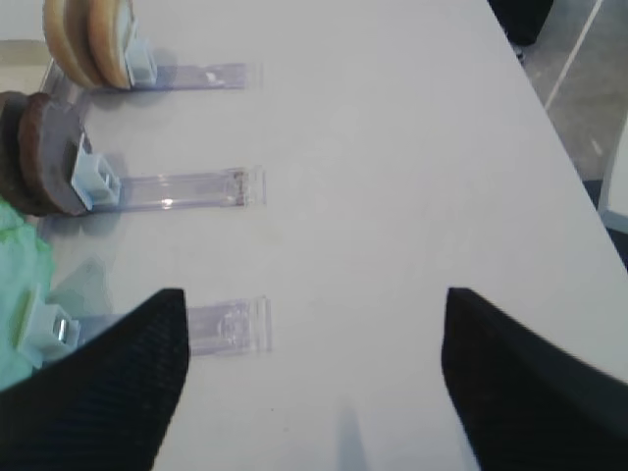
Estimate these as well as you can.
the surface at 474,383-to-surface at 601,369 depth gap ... 22 cm
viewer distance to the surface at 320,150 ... 43 cm
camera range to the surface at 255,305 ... 35 cm
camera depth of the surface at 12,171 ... 32 cm
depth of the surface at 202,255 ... 37 cm
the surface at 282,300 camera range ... 35 cm
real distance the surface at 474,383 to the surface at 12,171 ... 33 cm
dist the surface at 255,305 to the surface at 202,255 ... 6 cm
